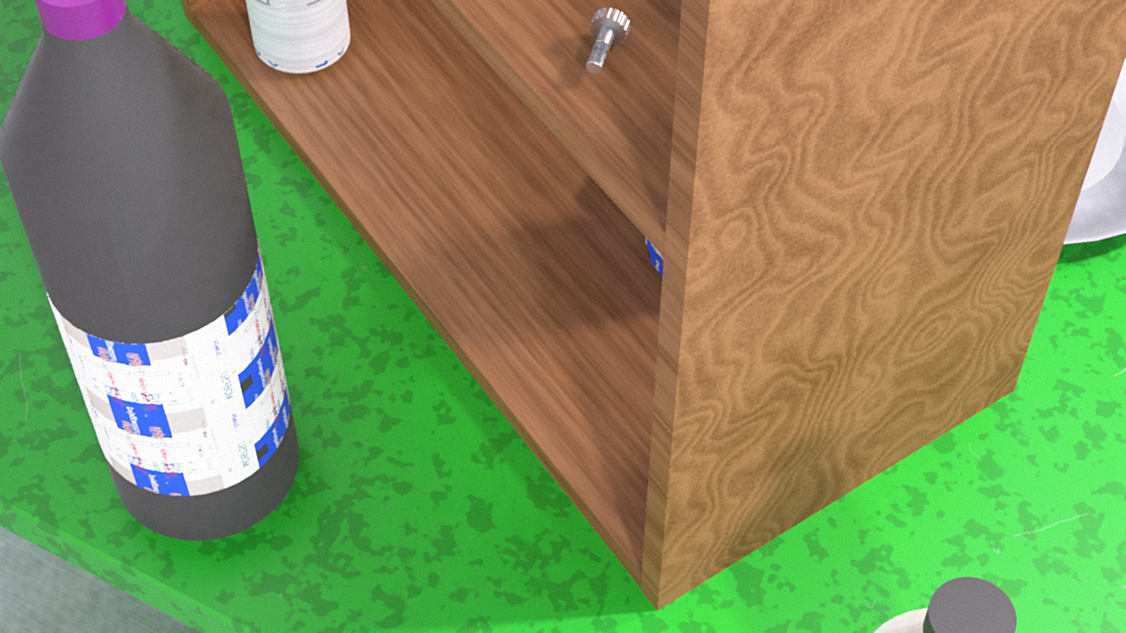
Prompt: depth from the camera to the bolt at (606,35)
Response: 70.8 centimetres

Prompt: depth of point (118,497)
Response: 89.6 centimetres

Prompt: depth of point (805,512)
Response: 88.3 centimetres

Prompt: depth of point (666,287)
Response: 68.4 centimetres

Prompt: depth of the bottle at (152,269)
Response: 72.3 centimetres

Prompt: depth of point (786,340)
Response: 74.6 centimetres

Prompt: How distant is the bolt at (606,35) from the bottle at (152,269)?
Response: 19.3 centimetres

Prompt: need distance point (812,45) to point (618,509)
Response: 32.5 centimetres

